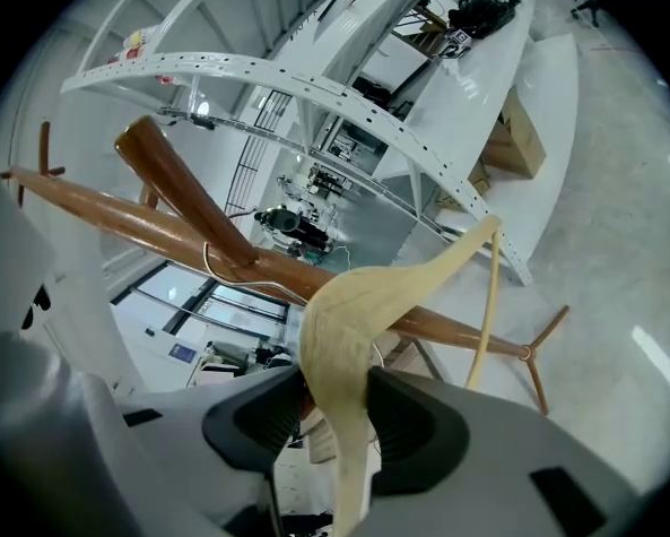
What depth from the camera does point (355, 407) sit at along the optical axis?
9.4 cm

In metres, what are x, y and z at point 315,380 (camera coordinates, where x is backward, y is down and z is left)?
(-0.093, 0.069, 0.012)

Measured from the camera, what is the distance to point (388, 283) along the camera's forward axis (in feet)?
0.359

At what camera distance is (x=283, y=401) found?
74 mm

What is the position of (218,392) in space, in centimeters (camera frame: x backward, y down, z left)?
(-5.3, 5.2, 5.0)

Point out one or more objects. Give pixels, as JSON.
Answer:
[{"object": "pale wooden clothes hanger", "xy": [359, 315]}]

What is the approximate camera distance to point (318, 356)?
0.094 meters

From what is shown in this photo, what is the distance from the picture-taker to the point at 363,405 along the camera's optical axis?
9.5 centimetres

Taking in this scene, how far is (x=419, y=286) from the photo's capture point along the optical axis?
0.110 meters

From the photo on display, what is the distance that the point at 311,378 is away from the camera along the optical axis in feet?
0.304

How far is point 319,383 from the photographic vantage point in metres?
0.093
